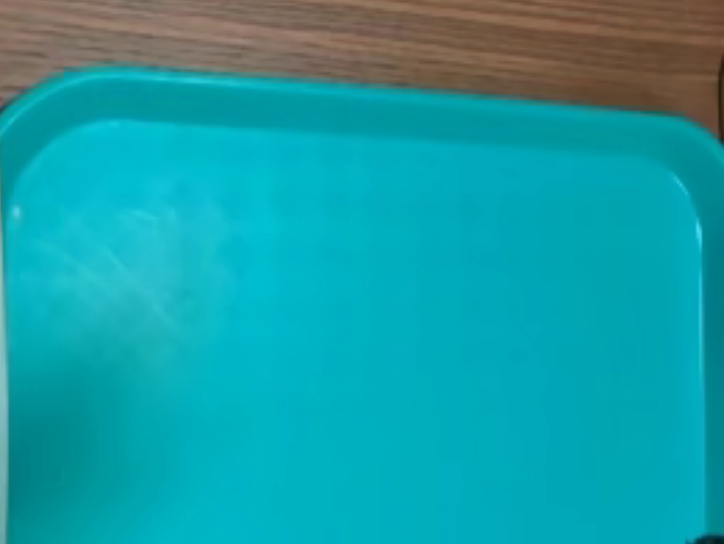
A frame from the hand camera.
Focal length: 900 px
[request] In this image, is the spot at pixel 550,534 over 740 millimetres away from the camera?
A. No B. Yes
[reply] A.
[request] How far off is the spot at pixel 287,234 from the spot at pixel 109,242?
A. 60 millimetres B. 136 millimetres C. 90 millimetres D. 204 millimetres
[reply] A.
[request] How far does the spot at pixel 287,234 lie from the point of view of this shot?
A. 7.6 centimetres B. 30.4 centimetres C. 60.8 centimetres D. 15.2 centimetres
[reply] B.
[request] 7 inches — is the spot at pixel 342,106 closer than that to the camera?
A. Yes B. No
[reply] B.
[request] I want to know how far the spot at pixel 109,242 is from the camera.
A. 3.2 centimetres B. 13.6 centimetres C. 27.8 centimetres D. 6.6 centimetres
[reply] C.
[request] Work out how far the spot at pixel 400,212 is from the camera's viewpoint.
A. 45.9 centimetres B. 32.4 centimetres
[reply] B.
